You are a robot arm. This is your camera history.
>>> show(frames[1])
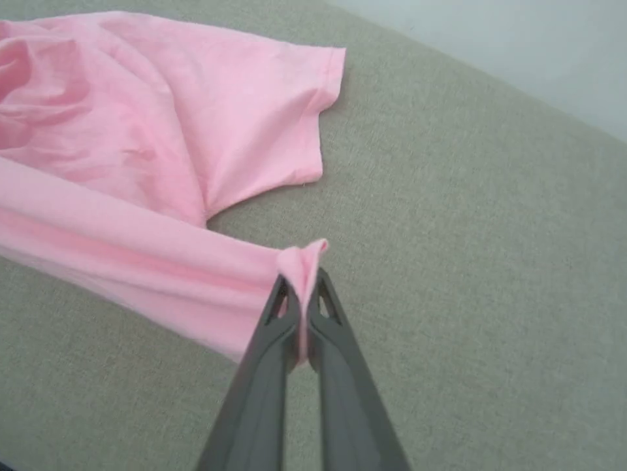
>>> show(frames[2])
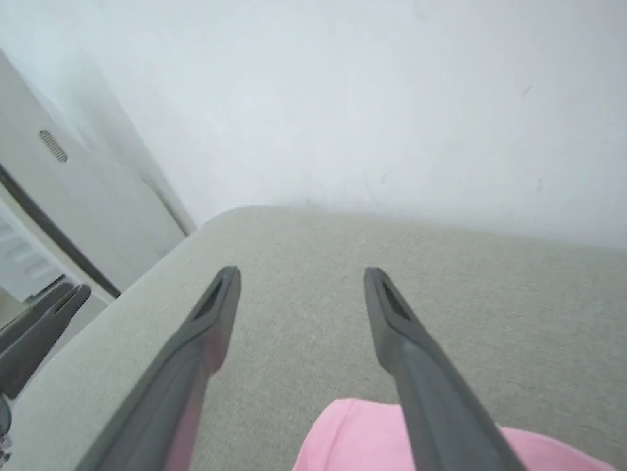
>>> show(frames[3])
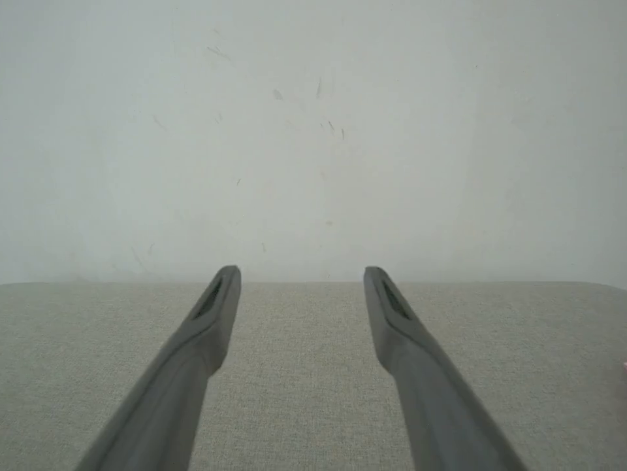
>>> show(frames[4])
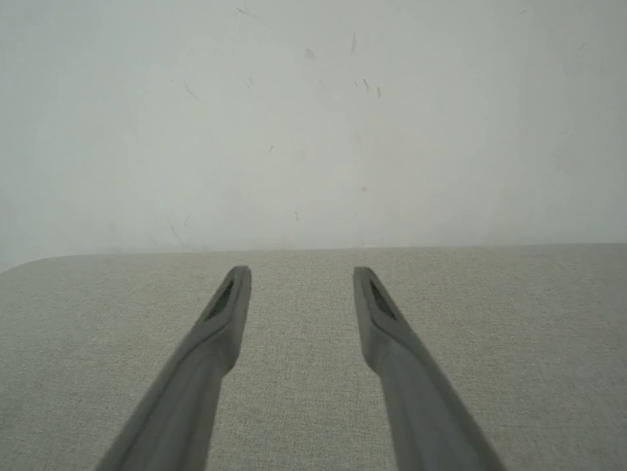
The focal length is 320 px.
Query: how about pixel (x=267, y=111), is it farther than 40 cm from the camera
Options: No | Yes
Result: Yes
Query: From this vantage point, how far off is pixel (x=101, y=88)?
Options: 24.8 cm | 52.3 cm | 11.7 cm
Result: 52.3 cm
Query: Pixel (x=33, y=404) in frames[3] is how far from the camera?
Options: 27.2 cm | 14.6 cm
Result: 27.2 cm
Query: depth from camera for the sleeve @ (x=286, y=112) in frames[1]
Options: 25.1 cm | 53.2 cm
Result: 25.1 cm
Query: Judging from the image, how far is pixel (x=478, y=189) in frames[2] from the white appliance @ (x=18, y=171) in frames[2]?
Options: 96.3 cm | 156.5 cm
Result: 96.3 cm
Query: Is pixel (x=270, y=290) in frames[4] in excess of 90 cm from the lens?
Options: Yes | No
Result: No
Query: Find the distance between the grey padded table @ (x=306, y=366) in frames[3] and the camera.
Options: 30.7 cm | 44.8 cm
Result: 30.7 cm
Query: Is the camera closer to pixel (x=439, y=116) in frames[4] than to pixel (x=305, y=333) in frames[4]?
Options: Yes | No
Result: No
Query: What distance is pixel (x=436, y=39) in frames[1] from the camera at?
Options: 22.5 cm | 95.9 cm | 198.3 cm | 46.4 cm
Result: 46.4 cm
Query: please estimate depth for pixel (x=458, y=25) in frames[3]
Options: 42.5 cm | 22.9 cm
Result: 42.5 cm
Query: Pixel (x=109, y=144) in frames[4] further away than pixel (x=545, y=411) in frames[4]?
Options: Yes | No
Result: Yes
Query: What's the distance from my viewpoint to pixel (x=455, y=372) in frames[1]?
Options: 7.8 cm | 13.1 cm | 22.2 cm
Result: 22.2 cm
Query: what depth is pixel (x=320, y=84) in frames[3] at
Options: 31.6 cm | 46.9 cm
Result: 46.9 cm
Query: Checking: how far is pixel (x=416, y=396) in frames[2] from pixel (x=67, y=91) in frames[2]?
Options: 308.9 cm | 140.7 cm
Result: 140.7 cm
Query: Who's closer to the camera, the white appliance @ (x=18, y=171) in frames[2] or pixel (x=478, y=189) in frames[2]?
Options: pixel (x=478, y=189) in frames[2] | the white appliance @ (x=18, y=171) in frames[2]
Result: pixel (x=478, y=189) in frames[2]
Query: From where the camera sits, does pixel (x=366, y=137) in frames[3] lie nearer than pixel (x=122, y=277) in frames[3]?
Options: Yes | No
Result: Yes
